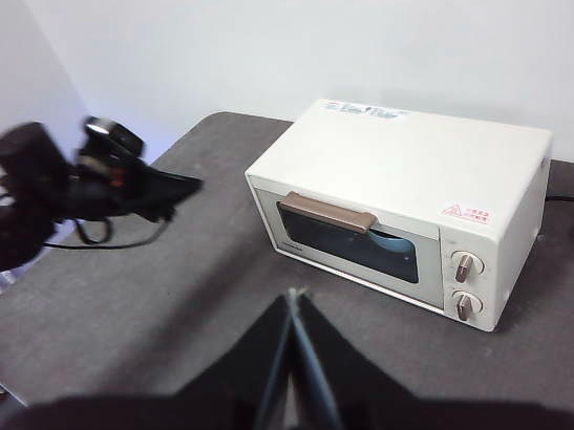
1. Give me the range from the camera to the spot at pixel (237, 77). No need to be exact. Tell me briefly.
The spot at pixel (237, 77) sits 111 cm from the camera.
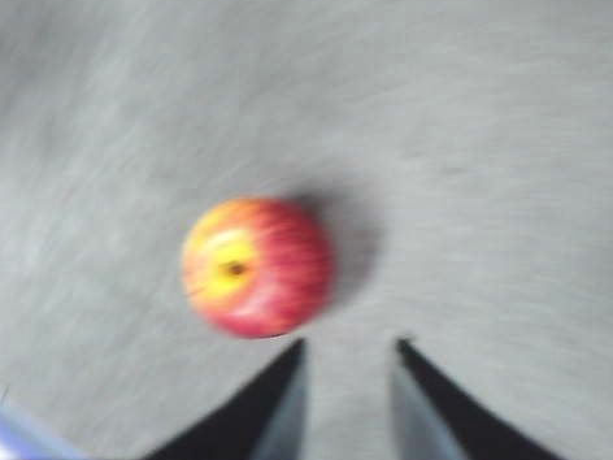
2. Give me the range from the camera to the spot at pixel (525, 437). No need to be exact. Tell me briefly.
The spot at pixel (525, 437) sits 9 cm from the camera.
